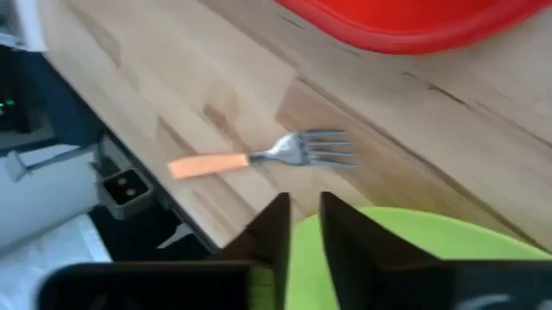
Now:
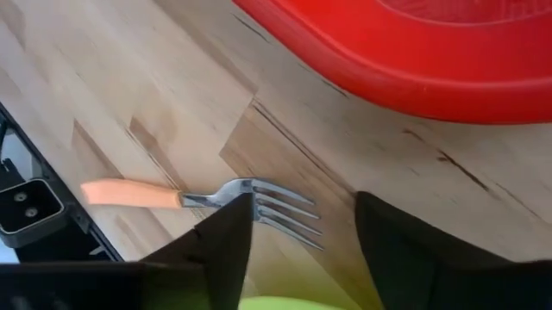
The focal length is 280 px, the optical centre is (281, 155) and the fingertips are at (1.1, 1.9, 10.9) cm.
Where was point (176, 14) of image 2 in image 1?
[237, 22]
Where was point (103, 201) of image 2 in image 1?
[185, 174]
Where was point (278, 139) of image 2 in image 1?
[316, 98]
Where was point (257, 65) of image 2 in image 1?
[297, 48]
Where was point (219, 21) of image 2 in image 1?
[268, 22]
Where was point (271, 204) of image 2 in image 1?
[315, 147]
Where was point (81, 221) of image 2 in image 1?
[163, 201]
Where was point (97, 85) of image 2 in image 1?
[178, 85]
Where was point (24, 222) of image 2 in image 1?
[126, 198]
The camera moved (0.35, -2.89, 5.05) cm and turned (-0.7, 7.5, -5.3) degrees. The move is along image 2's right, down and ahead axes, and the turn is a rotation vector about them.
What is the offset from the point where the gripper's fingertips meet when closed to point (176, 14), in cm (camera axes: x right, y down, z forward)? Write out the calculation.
In image 1: (237, 22)
Lens distortion: small
Corrected for the turn = (237, 22) rotated by (0.7, -7.5, 5.3) degrees = (211, 9)
Parallax in x = 211 - 176 = 35 px
Pixels from centre = 211 - 281 = -70 px
Depth = (focal length · move right - pixels from centre · move ahead) / parallax = (280 · 0.35 - (-70) · 5.05) / 35 = (98 - (-353.5)) / 35 = 451.5 / 35 = 12.9 cm
Right of the camera = (x - centre x) · depth / focal length = (176 - 281) · 12.9 / 280 = -4.8 cm
Down from the camera = (y - centre y) · depth / focal length = (14 - 155) · 12.9 / 280 = -6.5 cm
Offset = (right, down, depth) - fingertips = (-4.8, -6.5, 12.9) - (1.1, 1.9, 10.9) = (-5.9, -8.4, 2.0) cm
Is that point where the fingertips would close? no
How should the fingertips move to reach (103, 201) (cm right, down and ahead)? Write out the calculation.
In image 1: (185, 174)
Lens distortion: small
Corrected for the turn = (185, 174) rotated by (0.7, -7.5, 5.3) degrees = (141, 160)
Parallax in y = 160 - 201 = -41 px
Pixels from centre = 160 - 155 = 5 px
Depth = (focal length · move down - pixels from centre · move ahead) / parallax = (280 · (-2.89) - 5 · 5.05) / (-41) = (-809.2 - 25.25) / (-41) = -834.45 / (-41) = 20.4 cm
Right of the camera = (x - centre x) · depth / focal length = (103 - 281) · 20.4 / 280 = -13.0 cm
Down from the camera = (y - centre y) · depth / focal length = (201 - 155) · 20.4 / 280 = 3.4 cm
Offset = (right, down, depth) - fingertips = (-13.0, 3.4, 20.4) - (1.1, 1.9, 10.9) = (-14.1, 1.5, 9.5) cm
Is that point where the fingertips would close? no
